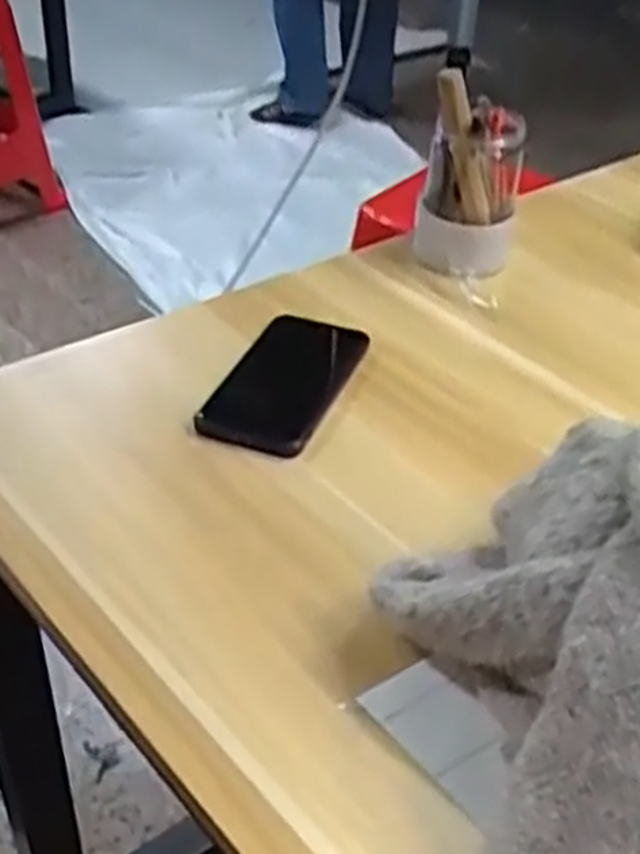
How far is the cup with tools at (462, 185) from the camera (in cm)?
85.2
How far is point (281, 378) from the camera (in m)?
0.73
